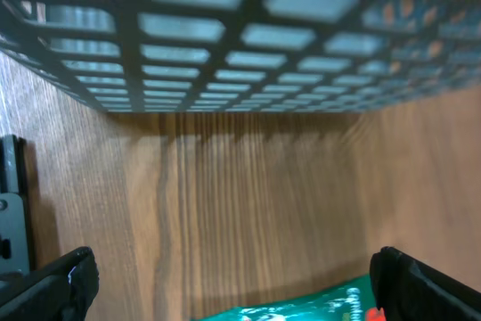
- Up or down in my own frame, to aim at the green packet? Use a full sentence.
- In image space, the end effector points at the green packet after moving down.
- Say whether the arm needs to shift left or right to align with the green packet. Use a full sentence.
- With respect to the fingers, the green packet is located on the right.
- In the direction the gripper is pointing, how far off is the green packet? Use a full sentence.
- In the pointing direction, the distance still to close between the jaws and the green packet is 151 millimetres.
